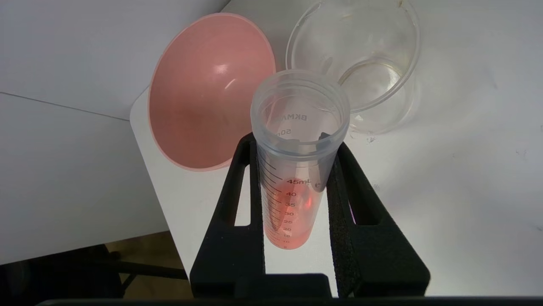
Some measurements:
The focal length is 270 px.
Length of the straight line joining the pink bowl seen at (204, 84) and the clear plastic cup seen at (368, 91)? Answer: 17.9 cm
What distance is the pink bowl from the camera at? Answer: 31.5 cm
